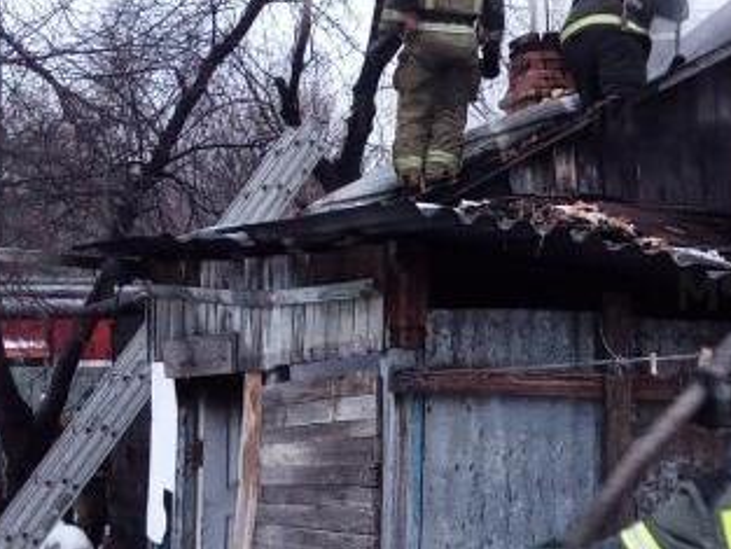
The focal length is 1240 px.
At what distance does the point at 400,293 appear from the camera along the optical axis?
5.39 metres

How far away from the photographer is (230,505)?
25.7 ft

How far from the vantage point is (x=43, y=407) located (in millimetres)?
12683

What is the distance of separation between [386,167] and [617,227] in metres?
4.42

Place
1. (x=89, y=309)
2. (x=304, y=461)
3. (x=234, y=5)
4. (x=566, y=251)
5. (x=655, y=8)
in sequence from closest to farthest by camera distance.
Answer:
(x=566, y=251) < (x=304, y=461) < (x=655, y=8) < (x=89, y=309) < (x=234, y=5)

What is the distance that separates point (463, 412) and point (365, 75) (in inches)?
287

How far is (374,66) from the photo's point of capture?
12.2 metres

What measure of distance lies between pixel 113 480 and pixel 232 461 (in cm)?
507

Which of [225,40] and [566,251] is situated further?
[225,40]

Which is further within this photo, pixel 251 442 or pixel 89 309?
pixel 89 309

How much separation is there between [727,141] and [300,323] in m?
2.85

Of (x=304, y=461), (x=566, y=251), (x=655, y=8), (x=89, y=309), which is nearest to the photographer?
(x=566, y=251)

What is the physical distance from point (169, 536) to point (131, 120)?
587cm

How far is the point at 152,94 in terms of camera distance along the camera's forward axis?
13.3 m

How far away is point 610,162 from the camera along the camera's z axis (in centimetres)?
703

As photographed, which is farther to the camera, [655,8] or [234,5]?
[234,5]

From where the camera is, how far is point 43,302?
45.4 ft

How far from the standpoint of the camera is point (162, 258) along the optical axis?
705 cm

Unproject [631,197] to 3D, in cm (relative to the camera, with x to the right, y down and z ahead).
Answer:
(153, -45, 701)

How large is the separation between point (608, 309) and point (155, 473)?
359cm

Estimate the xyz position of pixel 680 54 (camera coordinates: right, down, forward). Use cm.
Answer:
(204, -143, 790)

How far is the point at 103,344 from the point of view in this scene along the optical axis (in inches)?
839

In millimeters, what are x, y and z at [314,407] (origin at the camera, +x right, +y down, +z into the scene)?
(-240, 648, 6100)
